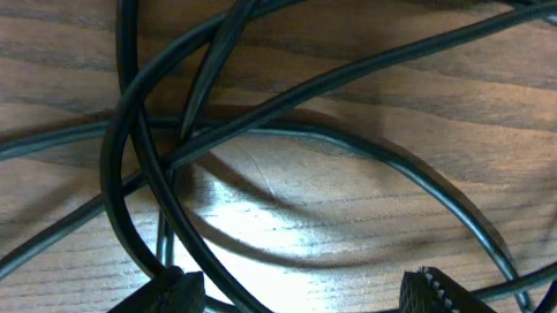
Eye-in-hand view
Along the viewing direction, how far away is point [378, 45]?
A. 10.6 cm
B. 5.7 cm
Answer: A.
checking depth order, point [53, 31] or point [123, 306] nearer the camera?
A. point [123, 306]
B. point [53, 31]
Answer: A.
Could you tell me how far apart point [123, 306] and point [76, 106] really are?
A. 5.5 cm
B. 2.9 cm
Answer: A.
